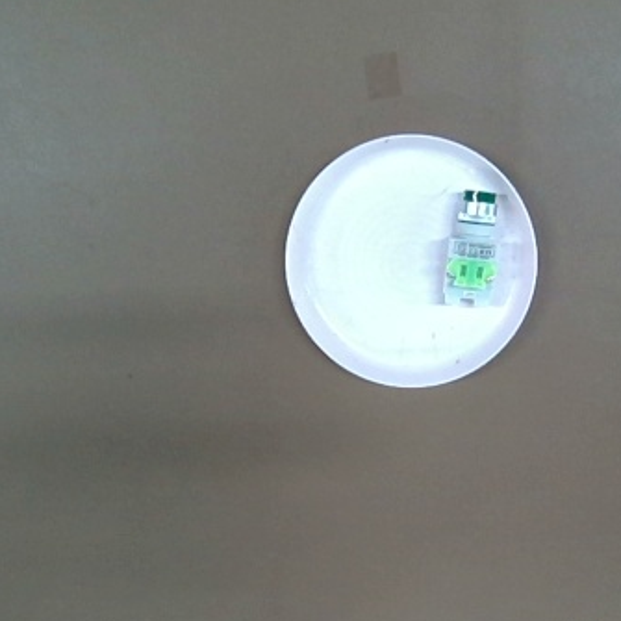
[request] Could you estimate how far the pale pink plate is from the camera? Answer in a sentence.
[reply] I'd estimate 21.4 inches.
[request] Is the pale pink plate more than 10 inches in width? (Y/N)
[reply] N
